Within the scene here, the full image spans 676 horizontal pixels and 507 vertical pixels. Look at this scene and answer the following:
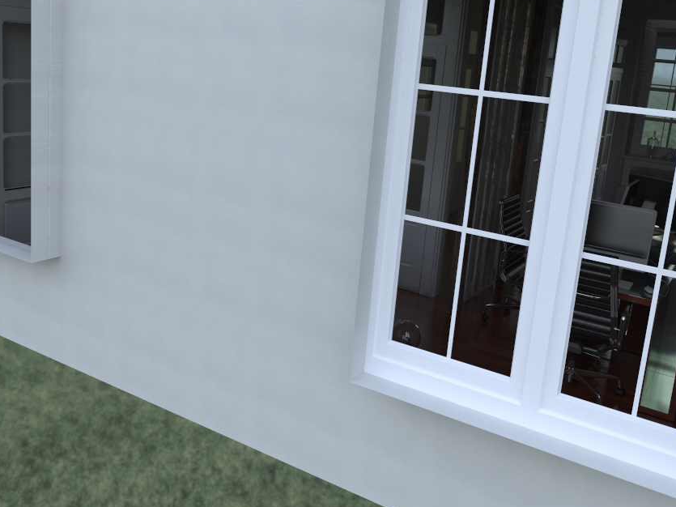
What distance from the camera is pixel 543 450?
272cm

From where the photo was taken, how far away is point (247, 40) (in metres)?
3.38

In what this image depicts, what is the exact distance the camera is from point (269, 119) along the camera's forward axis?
3404mm

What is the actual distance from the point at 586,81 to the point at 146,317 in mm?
2734

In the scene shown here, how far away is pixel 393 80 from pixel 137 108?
1.65 m

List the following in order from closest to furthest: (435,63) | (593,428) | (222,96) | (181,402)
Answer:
1. (593,428)
2. (222,96)
3. (181,402)
4. (435,63)

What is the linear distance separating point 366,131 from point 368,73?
0.84 feet

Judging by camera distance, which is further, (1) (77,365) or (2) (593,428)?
(1) (77,365)

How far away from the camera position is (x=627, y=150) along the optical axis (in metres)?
7.82

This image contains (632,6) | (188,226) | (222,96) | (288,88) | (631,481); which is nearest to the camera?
(631,481)

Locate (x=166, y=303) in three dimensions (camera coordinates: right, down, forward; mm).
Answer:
(-950, 273, 4013)

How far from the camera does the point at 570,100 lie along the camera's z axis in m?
2.53

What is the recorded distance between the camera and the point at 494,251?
6740 mm

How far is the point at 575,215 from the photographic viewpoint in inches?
103

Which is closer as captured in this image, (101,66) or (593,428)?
(593,428)

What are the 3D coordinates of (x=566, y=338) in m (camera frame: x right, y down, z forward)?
(0.86, 0.32, 2.74)

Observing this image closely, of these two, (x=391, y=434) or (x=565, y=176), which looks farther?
(x=391, y=434)

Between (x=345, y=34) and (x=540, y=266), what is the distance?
131 centimetres

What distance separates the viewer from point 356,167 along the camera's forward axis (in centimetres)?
320

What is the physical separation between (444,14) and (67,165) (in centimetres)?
328

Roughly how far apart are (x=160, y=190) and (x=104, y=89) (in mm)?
680

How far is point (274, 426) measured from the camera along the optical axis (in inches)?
148

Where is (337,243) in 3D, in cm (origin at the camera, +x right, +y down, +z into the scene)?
(0, -5, 334)
